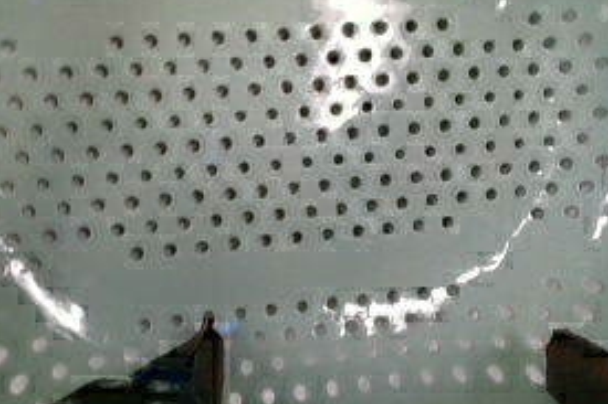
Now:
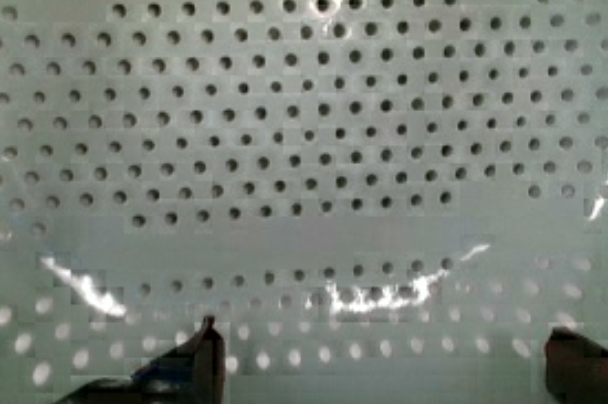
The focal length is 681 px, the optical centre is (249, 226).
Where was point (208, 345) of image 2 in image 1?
on the gripper
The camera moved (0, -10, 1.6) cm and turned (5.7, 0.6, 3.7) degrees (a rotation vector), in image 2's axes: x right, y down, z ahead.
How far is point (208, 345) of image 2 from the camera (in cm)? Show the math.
Match in image 1: it moves with the camera, so can't triangulate
Depth ≈ 14.5 cm
